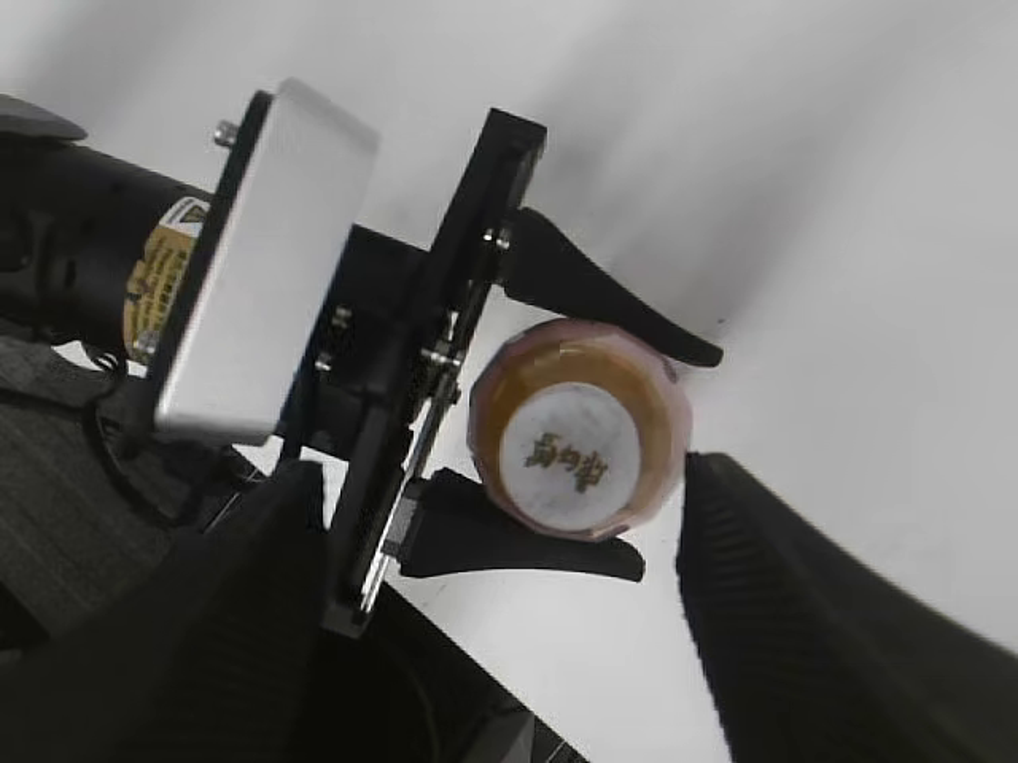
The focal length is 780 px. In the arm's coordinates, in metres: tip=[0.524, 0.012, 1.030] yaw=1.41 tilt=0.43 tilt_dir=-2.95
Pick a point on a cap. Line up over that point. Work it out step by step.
Cap: at (571, 449)
Spot straight below the gripper: (532, 470)
Offset right in the image: about 0.008 m
Offset up in the image: about 0.004 m
Image right, in the arm's axes = (cos(yaw), sin(yaw)) = (cos(1.41), sin(1.41)) = (0.160, 0.987)
Image up, in the arm's axes = (-sin(yaw), cos(yaw)) = (-0.987, 0.160)
Move = offset right * image right + offset up * image up = 0.008 * (0.160, 0.987) + 0.004 * (-0.987, 0.160) = (-0.003, 0.009) m
Target = tip + move = (0.524, 0.012) + (-0.003, 0.009) = (0.521, 0.021) m
Length of the move = sqrt((-0.003)^2 + 0.009^2) = 0.009 m
Lined up to begin with (within 0.02 m)? 0.009 < 0.02, so yes
